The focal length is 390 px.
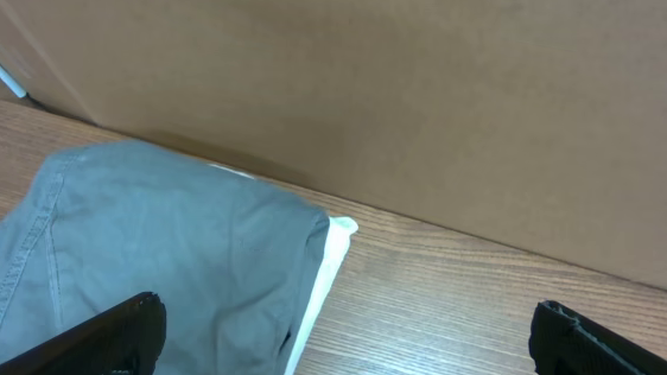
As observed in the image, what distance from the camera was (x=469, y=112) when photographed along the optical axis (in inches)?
10.86

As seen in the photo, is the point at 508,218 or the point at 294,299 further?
the point at 508,218

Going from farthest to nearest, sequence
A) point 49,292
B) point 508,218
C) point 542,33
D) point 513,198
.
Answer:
1. point 508,218
2. point 513,198
3. point 49,292
4. point 542,33

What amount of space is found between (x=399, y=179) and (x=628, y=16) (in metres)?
0.231

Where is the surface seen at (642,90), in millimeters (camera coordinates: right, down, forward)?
(187, -58, 221)

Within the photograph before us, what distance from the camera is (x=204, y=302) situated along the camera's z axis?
0.973 feet

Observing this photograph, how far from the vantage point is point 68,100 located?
0.434 m

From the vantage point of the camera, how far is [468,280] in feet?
1.418

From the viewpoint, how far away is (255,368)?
0.912 ft

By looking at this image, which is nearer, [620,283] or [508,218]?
[508,218]

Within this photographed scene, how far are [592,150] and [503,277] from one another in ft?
0.687

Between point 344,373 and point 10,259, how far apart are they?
29.8 cm

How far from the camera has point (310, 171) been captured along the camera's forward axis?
1.377 ft

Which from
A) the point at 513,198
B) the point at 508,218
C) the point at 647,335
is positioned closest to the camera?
the point at 513,198

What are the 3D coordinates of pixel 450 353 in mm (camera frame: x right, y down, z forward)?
(121, 170, 394)

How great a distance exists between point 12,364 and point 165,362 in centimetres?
24.7

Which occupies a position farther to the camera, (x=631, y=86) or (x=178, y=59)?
(x=178, y=59)

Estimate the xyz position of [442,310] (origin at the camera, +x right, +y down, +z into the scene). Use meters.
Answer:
(0.117, 0.133, 0.414)

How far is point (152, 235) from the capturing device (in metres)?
0.315

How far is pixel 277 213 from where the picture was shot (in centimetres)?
32.4

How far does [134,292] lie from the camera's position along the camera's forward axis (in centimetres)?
29.7

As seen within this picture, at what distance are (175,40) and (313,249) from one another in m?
0.196

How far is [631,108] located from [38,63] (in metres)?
0.502
